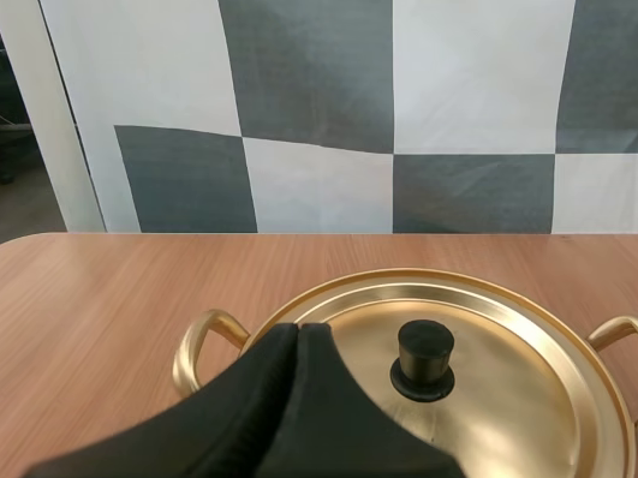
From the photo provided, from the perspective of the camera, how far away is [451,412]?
19.0 cm

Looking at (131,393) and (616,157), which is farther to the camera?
(616,157)

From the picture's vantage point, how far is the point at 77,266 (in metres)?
0.436

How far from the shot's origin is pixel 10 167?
8.821 feet

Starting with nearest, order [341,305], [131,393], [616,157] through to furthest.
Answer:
1. [341,305]
2. [131,393]
3. [616,157]

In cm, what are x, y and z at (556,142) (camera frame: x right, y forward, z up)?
(22.2, 41.8, 9.0)

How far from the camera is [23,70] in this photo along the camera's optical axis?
47.7 centimetres

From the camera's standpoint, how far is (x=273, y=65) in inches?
16.90

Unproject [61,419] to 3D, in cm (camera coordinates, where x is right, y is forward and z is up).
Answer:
(-15.3, 29.1, -10.8)

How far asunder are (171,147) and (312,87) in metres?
0.170

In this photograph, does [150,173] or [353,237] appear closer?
[353,237]

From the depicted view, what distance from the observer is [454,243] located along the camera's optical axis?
0.442m

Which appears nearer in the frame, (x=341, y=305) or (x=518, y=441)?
(x=518, y=441)

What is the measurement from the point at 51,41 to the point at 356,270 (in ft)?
1.274

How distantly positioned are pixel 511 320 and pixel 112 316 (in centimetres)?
29.2

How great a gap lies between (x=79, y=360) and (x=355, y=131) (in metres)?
0.291

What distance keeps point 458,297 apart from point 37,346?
0.970ft

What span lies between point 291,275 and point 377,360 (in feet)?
0.658

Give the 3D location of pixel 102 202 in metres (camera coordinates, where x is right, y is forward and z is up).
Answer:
(-0.253, 0.564, 0.043)

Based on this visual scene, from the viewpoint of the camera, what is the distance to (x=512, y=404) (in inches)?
7.79

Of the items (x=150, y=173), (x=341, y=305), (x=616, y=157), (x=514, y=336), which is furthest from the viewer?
(x=150, y=173)

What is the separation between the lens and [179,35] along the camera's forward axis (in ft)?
1.433

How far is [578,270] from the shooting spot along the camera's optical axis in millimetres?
390
